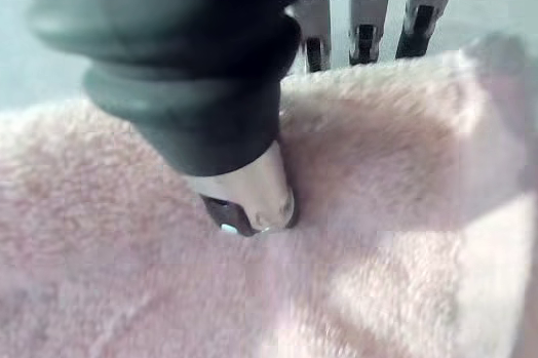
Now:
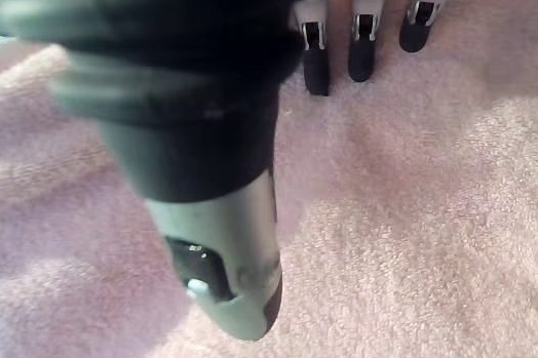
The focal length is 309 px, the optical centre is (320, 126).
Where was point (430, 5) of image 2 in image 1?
on the gripper
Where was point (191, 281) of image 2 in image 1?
on the gripper
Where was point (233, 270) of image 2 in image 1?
on the gripper
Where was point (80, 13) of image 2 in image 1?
on the gripper
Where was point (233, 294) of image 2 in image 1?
on the gripper
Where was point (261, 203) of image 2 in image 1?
on the gripper
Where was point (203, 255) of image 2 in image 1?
on the gripper
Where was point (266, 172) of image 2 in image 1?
on the gripper
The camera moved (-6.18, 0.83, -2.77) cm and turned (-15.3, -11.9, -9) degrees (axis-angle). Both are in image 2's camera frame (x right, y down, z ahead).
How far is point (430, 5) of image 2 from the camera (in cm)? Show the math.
Same point in image 1: it moves with the camera, so can't triangulate
Depth ≈ 13.7 cm
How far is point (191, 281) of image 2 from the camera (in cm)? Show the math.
Same point in image 1: it moves with the camera, so can't triangulate
Depth ≈ 6.8 cm
